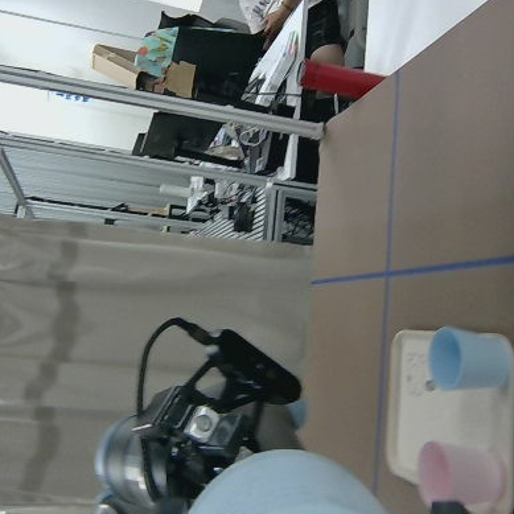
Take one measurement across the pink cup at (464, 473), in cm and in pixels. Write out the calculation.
True size ≈ 10.5 cm
Endpoints: (418, 473), (505, 473)
Apparent size = 505 − 418 = 87 px
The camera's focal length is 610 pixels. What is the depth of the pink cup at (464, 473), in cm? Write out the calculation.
Depth = focal length × true size ÷ apparent size = 610 × 10.5 ÷ 87 = 73.6 cm
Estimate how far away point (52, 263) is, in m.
1.905
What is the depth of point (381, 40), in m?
1.541
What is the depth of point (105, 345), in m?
1.904
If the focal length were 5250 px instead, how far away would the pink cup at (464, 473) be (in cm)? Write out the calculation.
Depth = focal length × true size ÷ apparent size = 5250 × 10.5 ÷ 87 = 633.6 cm
